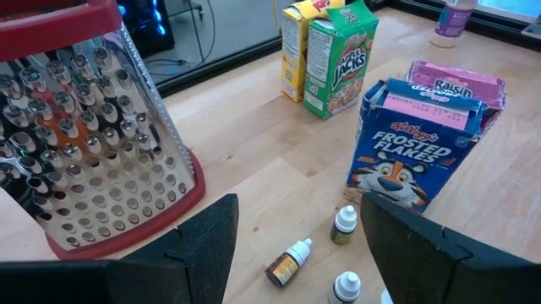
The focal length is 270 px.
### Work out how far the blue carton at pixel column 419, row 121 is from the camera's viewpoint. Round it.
19 cm

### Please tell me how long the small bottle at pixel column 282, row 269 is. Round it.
5 cm

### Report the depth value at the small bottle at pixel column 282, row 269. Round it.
22 cm

